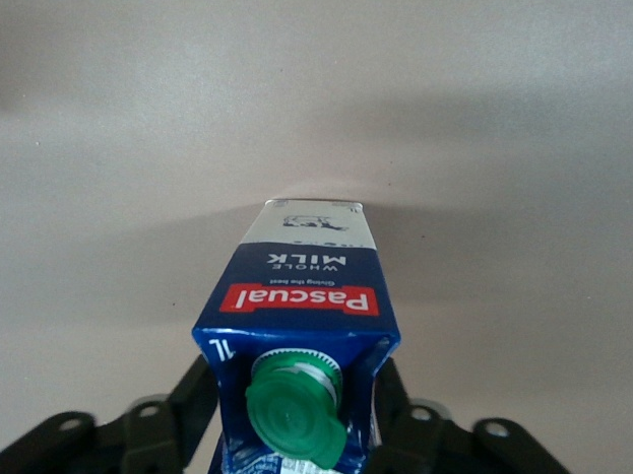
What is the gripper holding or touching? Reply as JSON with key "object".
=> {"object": "milk carton"}
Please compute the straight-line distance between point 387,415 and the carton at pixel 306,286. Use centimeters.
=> I get 5.4 cm.
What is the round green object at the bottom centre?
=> It is a green plastic screw cap.
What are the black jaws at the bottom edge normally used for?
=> They are used for gripping and holding objects.
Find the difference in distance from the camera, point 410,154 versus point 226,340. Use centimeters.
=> Just about 16.8 cm.
